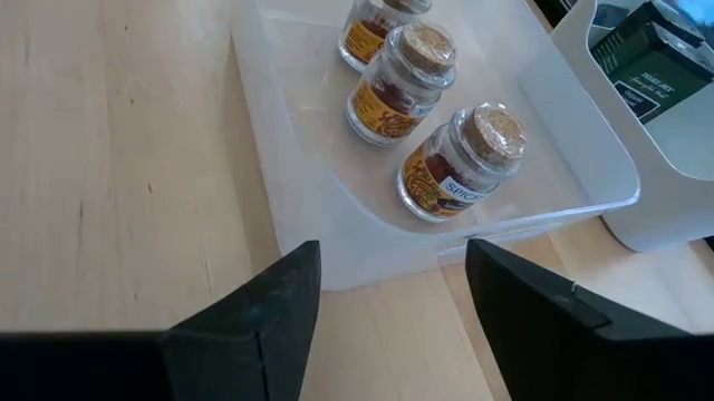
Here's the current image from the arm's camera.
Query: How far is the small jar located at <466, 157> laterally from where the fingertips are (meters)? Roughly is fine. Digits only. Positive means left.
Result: -0.04
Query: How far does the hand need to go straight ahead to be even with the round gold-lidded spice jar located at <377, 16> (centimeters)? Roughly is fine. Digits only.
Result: 13
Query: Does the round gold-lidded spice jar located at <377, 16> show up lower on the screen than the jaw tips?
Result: no
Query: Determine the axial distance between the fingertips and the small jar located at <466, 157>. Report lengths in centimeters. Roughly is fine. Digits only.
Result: 6
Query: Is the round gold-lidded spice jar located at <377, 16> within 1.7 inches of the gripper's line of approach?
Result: no
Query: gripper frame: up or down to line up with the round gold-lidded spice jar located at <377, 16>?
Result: up
